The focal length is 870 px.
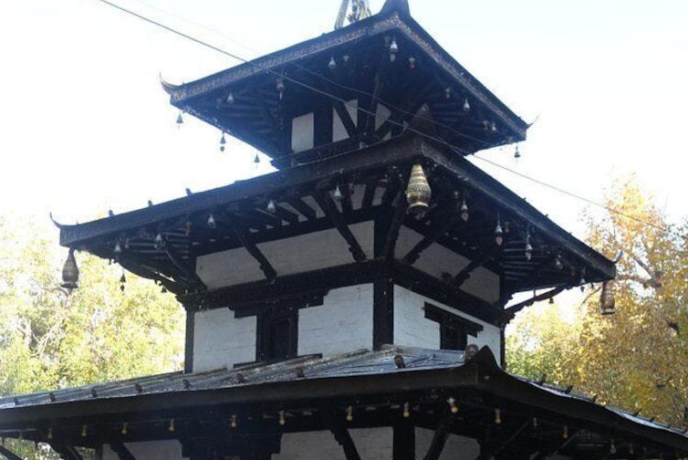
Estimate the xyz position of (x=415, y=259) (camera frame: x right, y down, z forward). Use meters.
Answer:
(1.04, 0.43, 12.64)

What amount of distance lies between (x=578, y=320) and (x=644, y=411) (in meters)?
18.2

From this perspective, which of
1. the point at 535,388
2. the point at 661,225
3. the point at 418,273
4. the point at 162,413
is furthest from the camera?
the point at 661,225

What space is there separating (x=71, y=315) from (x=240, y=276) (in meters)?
24.4

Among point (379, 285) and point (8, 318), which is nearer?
point (379, 285)

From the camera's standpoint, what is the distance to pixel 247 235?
13398 mm

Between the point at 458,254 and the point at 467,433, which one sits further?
the point at 458,254

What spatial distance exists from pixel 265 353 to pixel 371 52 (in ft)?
15.9

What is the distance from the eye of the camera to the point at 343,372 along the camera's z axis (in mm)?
9162

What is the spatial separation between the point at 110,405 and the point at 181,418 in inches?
34.3

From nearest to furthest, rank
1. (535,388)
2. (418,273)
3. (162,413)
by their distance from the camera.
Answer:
(535,388)
(162,413)
(418,273)

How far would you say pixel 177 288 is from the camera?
14.8 meters

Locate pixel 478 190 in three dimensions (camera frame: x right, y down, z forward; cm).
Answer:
(177, -52, 1142)

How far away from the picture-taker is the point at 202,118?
15261 mm

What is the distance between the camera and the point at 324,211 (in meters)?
12.2

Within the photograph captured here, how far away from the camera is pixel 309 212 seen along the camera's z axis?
13.1m

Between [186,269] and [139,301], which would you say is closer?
[186,269]

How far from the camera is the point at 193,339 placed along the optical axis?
14419mm

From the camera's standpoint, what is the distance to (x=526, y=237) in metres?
12.5

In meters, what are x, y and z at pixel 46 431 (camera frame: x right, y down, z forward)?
(-4.25, 2.87, 12.39)

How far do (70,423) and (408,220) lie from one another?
18.0ft

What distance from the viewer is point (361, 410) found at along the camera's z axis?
1066 centimetres

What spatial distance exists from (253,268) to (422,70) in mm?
4114
